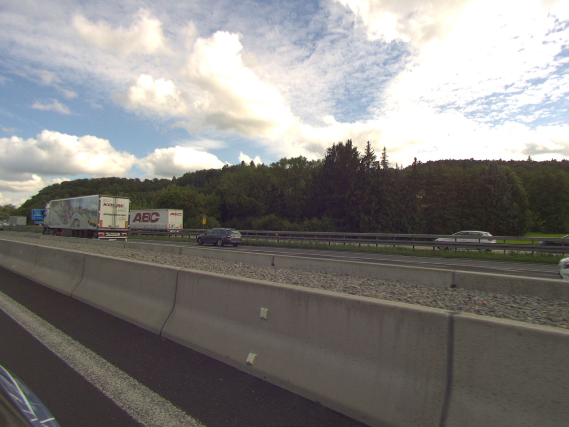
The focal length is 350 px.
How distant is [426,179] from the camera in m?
71.5

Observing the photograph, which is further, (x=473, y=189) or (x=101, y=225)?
(x=473, y=189)

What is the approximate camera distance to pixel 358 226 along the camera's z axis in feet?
222

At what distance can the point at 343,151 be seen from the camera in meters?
74.1

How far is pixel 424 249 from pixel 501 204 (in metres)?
58.9

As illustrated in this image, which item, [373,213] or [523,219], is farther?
[523,219]

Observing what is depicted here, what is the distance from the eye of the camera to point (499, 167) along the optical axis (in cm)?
7388

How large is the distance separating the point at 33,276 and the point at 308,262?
964 cm

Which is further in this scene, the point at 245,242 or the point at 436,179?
the point at 436,179

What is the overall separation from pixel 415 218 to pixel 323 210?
20158 mm

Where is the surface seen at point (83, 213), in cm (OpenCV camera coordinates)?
(-1785, 2, 3243)

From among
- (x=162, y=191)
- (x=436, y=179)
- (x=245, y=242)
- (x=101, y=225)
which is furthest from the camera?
(x=162, y=191)

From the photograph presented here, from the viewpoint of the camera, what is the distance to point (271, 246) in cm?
2959

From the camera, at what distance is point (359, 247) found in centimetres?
2685

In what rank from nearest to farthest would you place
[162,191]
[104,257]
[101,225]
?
[104,257] < [101,225] < [162,191]

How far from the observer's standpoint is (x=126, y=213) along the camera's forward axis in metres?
29.8

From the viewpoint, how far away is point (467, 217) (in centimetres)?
7145

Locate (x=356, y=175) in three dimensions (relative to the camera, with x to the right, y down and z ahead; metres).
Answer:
(14.16, -7.13, 68.93)

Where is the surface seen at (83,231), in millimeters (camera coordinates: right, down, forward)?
(-17898, 1571, 32538)

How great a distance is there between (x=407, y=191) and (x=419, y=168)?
6.08m

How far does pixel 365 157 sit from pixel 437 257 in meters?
48.8

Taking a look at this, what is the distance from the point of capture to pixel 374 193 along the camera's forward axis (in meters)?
68.0

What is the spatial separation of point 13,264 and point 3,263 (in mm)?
1180
